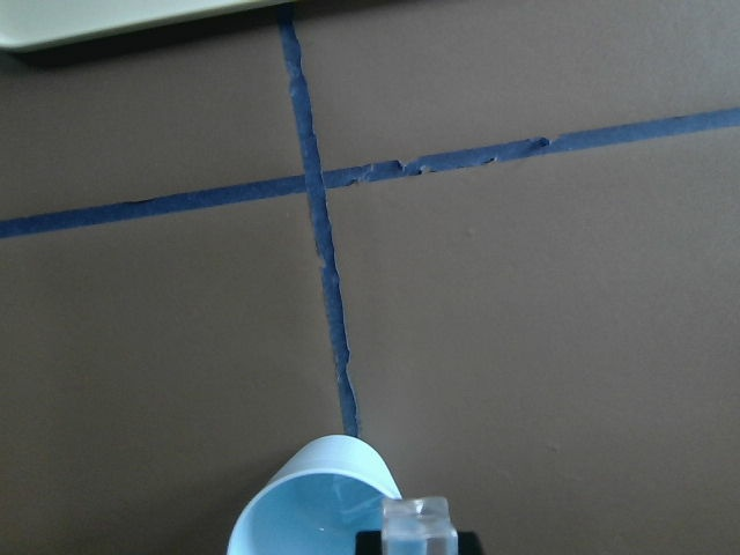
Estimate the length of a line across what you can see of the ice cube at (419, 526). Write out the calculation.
True size ≈ 1.9 cm
Edges: (382, 526), (452, 526)
Apparent size = 452 − 382 = 70 px
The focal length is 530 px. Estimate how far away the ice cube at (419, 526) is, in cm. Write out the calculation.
Depth = focal length × true size ÷ apparent size = 530 × 1.9 ÷ 70 = 14.4 cm
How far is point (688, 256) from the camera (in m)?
0.29
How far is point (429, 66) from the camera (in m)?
0.29
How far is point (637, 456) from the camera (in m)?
0.29
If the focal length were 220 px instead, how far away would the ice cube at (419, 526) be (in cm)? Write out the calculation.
Depth = focal length × true size ÷ apparent size = 220 × 1.9 ÷ 70 = 6.0 cm
